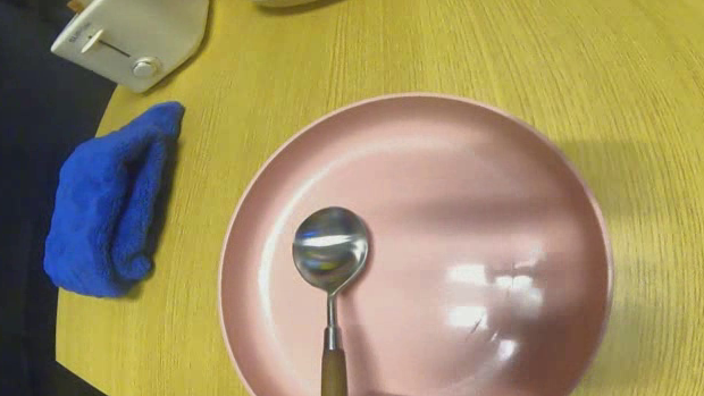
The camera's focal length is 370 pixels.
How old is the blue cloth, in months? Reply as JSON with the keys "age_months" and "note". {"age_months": null, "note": "The cloth's age can't be told from the photo."}
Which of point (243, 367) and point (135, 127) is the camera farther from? Point (135, 127).
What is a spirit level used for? It is used to check whether a surface is perfectly horizontal or vertical.
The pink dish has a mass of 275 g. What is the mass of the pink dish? 275 g
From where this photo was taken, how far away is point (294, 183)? ~22.0 centimetres.
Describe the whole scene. A spoon with a metal bowl and a brown handle rests in a round, shallow pink dish on a light wood-grain table. A folded blue cloth lies to the left, and a pale appliance with a slider and a knob stands in the upper left corner. Bright reflections show on the glossy surface of the dish.
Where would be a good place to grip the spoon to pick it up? By its handle
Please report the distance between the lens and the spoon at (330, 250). ~18.9 centimetres.
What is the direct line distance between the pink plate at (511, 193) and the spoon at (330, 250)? ~9.7 centimetres.
